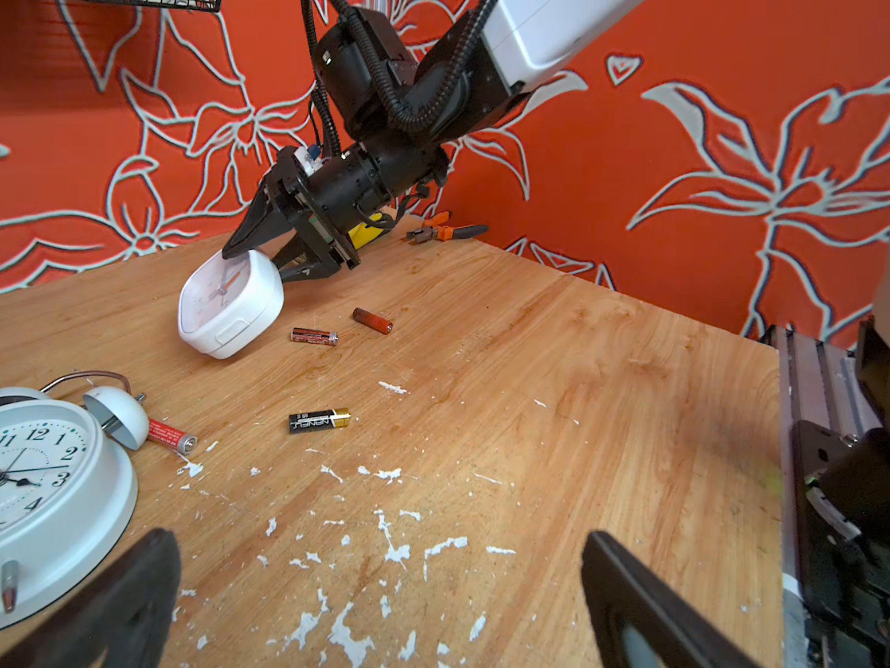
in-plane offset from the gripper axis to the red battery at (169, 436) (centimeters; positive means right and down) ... -16.5, 10.8
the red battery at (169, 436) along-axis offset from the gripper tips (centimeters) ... 16.4
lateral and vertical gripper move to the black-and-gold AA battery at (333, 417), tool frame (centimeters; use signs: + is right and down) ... -4.5, 11.2
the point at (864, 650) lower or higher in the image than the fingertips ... lower
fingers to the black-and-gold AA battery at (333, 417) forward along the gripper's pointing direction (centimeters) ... 19.0
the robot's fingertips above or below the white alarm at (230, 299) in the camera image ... below
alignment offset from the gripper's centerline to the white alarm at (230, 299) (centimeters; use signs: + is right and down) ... -14.6, 4.7
